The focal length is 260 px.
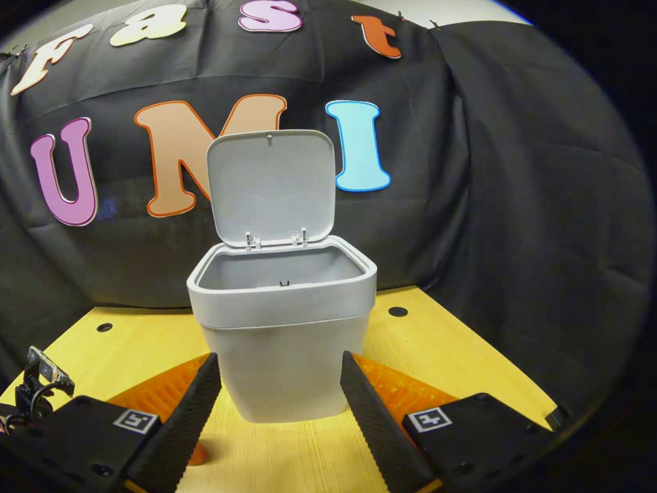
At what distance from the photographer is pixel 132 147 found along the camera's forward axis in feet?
1.26

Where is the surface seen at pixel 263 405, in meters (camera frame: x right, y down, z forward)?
(-0.080, 0.254, 0.280)

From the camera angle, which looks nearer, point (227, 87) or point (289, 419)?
point (289, 419)

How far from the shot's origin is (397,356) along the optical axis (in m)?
0.48

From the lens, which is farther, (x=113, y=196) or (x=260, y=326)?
(x=113, y=196)

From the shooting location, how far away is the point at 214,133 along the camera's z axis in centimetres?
46.1

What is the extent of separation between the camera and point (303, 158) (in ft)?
1.15

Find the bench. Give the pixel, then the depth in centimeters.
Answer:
(447, 353), 47.7 centimeters

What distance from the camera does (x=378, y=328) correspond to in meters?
0.59

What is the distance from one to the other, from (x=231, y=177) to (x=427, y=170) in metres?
0.56

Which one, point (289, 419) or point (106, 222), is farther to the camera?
point (106, 222)

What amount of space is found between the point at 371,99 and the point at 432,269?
622 mm

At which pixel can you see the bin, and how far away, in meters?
(286,338), 0.235 meters

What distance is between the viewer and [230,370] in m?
0.24

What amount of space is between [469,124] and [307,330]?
2.788ft

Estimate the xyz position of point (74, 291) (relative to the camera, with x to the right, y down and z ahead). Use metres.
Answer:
(-0.758, 0.156, 0.460)

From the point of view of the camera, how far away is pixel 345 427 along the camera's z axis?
0.992 feet

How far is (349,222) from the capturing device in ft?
2.19

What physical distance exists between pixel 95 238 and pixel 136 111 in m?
0.38
